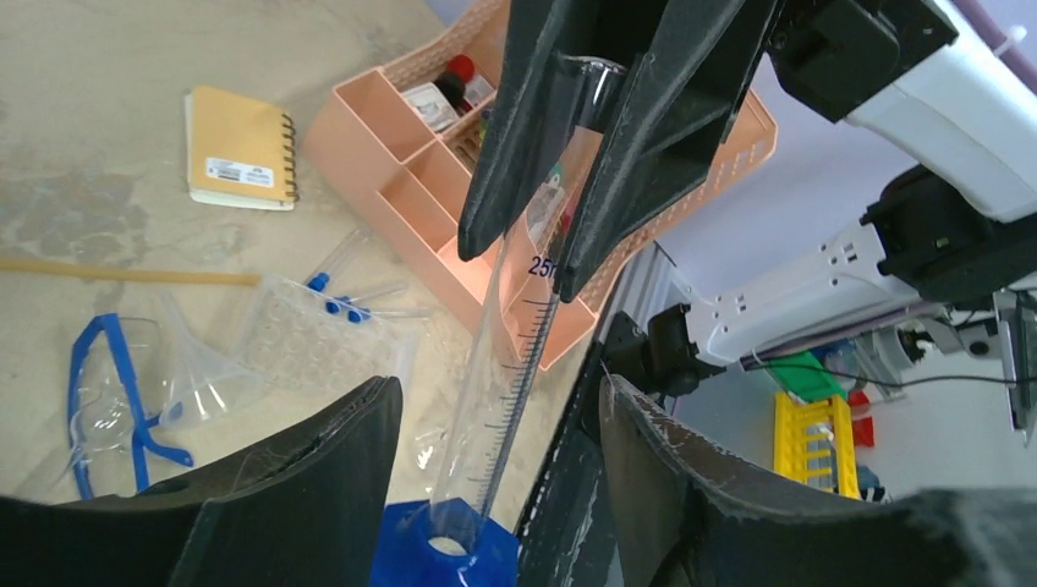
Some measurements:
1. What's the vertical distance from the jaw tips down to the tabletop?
30.5 centimeters.
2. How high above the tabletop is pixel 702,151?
36.1 centimeters.
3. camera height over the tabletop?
41.9 centimeters.
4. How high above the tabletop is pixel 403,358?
0.0 centimeters.
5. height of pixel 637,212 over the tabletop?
34.8 centimeters.
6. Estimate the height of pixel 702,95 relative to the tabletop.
37.1 centimeters.
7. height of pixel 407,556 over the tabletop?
25.2 centimeters.
